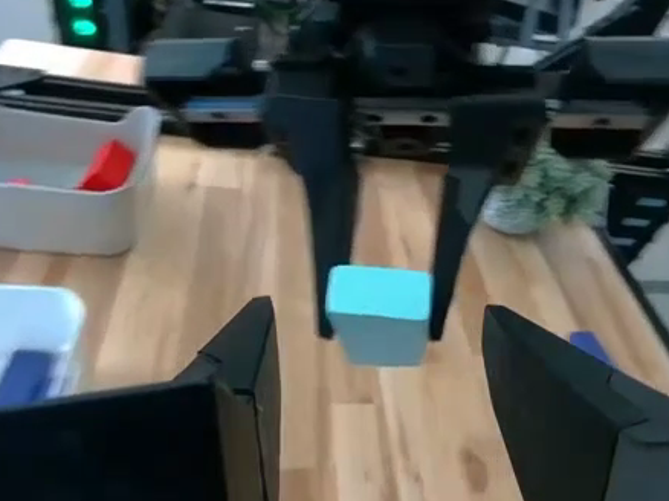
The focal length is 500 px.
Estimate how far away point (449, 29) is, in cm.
15.9
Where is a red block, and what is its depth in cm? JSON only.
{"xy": [115, 158], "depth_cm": 48.7}
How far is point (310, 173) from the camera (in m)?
0.17
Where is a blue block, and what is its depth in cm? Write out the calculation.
Position in the image: (379, 298)
Edge pixels: (325, 312), (428, 320)
Apparent span = √((428 − 325)² + (320 − 312)²) = 103 px
Physical span ≈ 2.9 cm
Depth = focal length × physical span / apparent span = 500 × 2.9 / 103 = 14.1 cm
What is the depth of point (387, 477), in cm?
36.4
